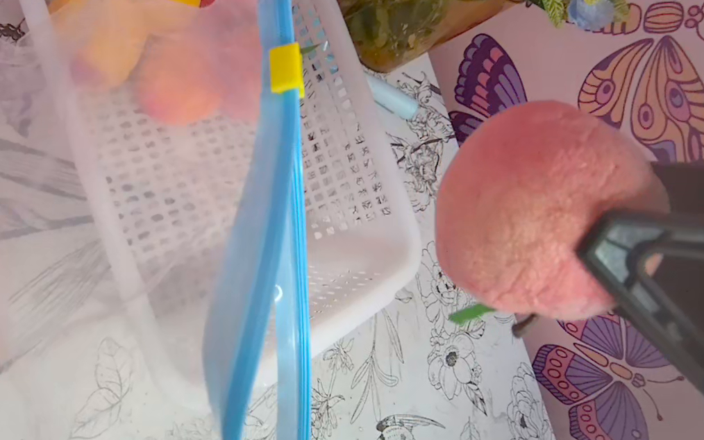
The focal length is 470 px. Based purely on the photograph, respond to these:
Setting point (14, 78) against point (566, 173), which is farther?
point (14, 78)

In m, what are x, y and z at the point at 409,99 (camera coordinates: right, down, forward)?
(0.063, -0.140, 0.613)

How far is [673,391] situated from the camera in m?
0.673

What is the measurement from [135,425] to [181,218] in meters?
0.151

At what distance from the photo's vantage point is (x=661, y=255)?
16.3 centimetres

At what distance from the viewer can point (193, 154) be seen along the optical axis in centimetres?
38.9

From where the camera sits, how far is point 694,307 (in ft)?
0.536

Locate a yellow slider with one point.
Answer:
[286, 68]

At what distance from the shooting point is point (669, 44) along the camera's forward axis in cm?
61.0

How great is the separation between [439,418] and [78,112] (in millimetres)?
478

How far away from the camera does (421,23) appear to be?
587mm

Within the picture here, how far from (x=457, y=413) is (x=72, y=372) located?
1.414 feet

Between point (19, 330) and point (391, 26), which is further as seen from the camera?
point (391, 26)

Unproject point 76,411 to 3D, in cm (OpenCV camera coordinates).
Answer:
(-18.5, 12.2, 28.2)

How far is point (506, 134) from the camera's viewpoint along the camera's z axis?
178 millimetres

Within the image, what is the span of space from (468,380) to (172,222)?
0.408 metres

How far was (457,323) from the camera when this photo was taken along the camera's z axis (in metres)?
0.612

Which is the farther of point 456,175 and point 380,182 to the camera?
point 380,182
